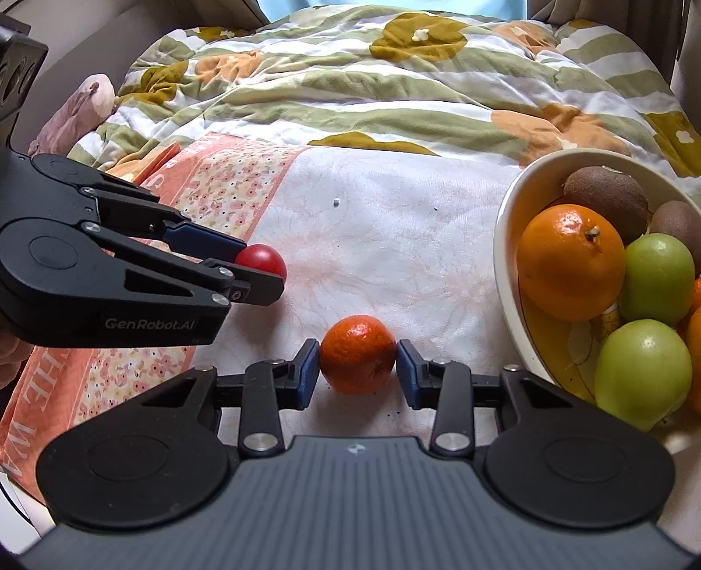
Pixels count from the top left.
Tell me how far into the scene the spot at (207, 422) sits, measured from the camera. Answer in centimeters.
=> 6.7 cm.
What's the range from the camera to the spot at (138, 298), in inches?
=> 3.1 in.
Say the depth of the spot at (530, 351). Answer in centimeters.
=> 12.4 cm.
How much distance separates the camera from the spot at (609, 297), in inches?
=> 4.9 in.
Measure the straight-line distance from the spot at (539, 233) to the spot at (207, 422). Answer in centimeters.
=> 15.5 cm.
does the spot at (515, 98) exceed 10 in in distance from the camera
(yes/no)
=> Yes.
